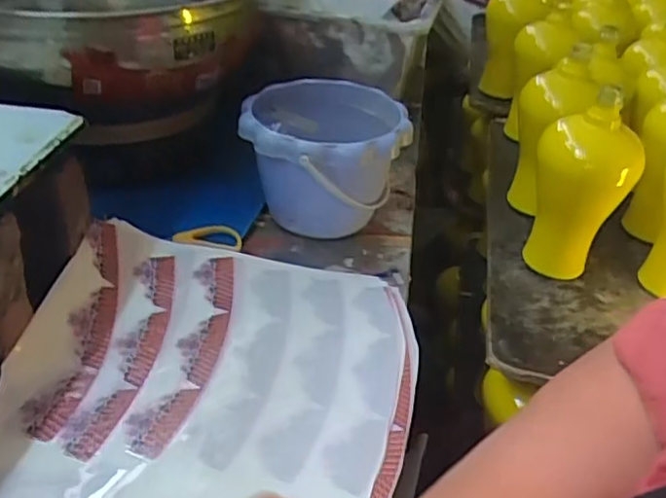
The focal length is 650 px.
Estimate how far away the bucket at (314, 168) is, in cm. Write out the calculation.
Edges: (237, 132), (413, 132)
Actual span ≈ 17.4 cm
Span in the image = 413 - 237 = 176 px
Distance from the camera = focal length · actual span / span in the image = 650 · 17.4 / 176 = 64.3 cm
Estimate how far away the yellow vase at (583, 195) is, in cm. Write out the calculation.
Edges: (621, 98), (523, 260)
Actual span ≈ 20.1 cm
Span in the image = √((621 - 523)² + (260 - 98)²) = 189 px
Distance from the camera = focal length · actual span / span in the image = 650 · 20.1 / 189 = 69.1 cm
